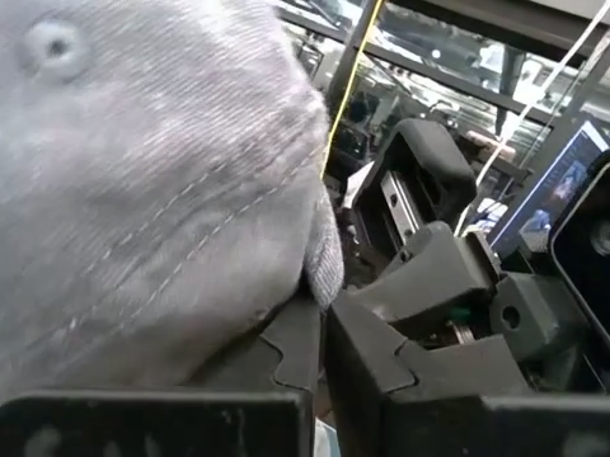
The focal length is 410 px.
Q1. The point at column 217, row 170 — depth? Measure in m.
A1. Looks like 0.074 m.

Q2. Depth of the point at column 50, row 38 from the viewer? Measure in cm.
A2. 6.5 cm from the camera.

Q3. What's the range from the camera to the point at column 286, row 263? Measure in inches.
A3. Approximately 3.5 in.

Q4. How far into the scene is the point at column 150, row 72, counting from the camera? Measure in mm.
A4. It's about 71 mm away.

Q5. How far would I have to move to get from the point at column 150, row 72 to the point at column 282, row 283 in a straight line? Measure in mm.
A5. Estimated: 49 mm.

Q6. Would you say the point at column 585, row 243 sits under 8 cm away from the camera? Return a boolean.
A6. False

